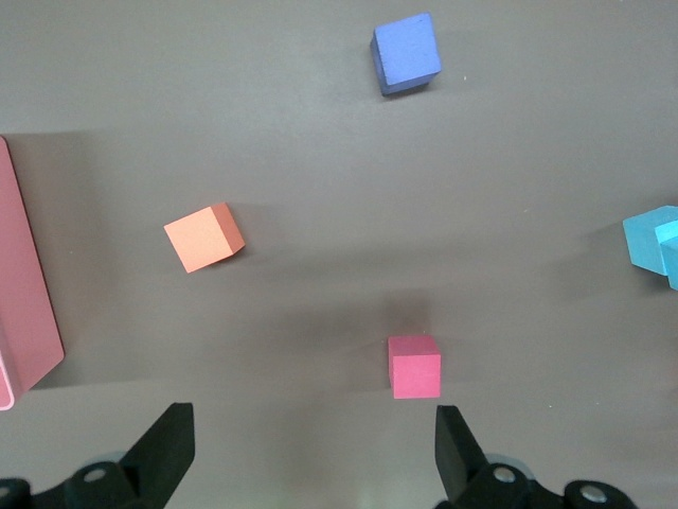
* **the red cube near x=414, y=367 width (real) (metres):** 0.063
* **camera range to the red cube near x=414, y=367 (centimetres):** 50.2
